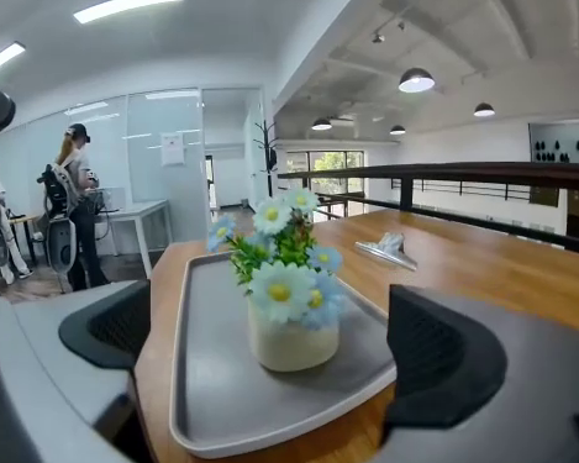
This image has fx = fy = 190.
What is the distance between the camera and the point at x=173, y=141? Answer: Approximately 2.14 metres.
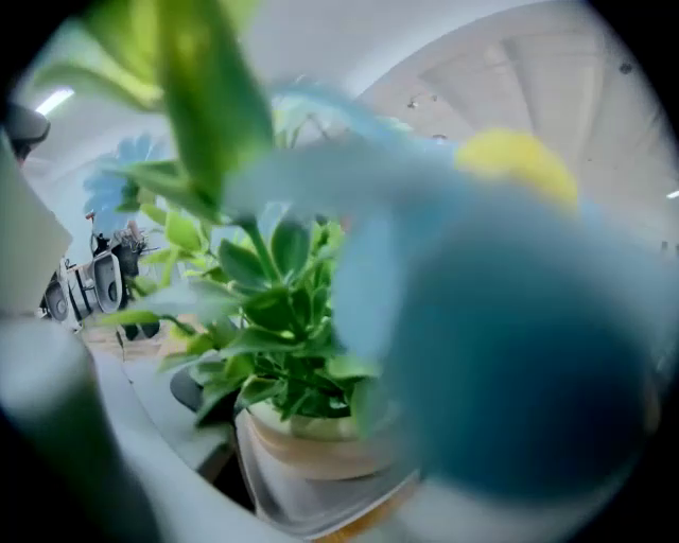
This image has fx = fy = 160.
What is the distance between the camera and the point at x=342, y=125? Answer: Approximately 1.78 metres.
